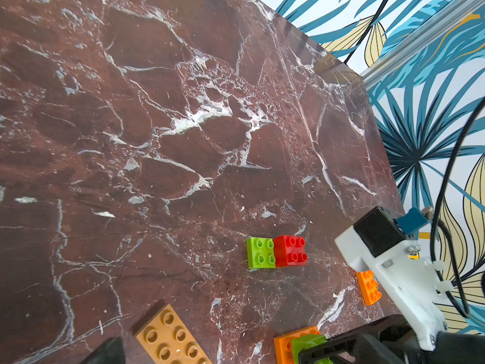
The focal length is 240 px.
| the orange oblong brick at (x=283, y=342) offset left or right of the jaws (cm; count right as positive) | 4.7 |
| the lime green square brick at (x=259, y=246) offset left or right of the jaws (cm; count right as positive) | 2.3 |
| the orange oblong brick at (x=283, y=342) range from camera (cm) | 25.0 |
| the lime green square brick at (x=259, y=246) along-axis offset from the gripper tips (cm) | 15.6 |
